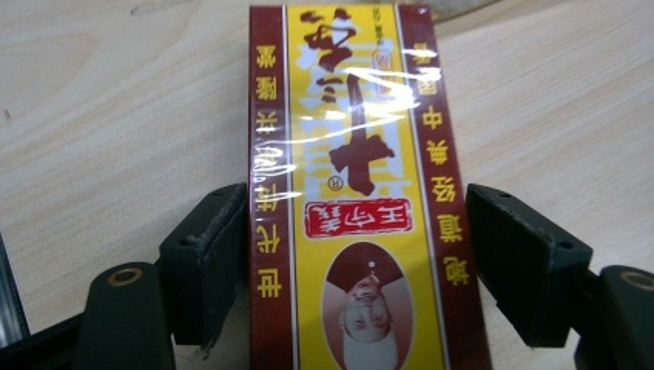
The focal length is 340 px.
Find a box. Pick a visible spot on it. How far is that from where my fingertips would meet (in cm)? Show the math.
Where the fingertips would meet: pixel (355, 207), depth: about 11.4 cm
Box: pixel (364, 293), depth: about 7.6 cm
Ahead = object depth - fingertip depth = 7.6 - 11.4 = -3.8 cm
Right of the fingertips: about -0.1 cm
Down from the fingertips: about 1.7 cm
Total distance = sqrt(ahead^2 + right^2 + down^2) = sqrt((-3.8)^2 + (-0.1)^2 + 1.7^2) = 4.2 cm
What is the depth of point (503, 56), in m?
0.136
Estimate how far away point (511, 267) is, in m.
0.075
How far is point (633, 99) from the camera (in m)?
0.134
